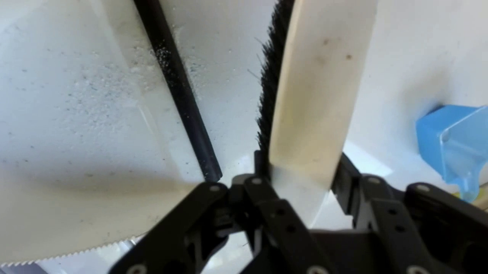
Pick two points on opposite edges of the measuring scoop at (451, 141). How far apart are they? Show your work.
Physical size ~ 9.0 cm
Edges: (451, 104), (451, 184)
Size in the image = 184 - 104 = 80 px
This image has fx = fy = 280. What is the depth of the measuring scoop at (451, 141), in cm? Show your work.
Depth = focal length * physical size / size in the image = 280 * 9.0 / 80 = 31.5 cm
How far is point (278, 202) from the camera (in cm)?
10.2
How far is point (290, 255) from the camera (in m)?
0.07
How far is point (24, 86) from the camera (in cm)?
21.7
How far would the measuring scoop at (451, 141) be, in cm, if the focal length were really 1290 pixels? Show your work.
Depth = focal length * physical size / size in the image = 1290 * 9.0 / 80 = 145.1 cm
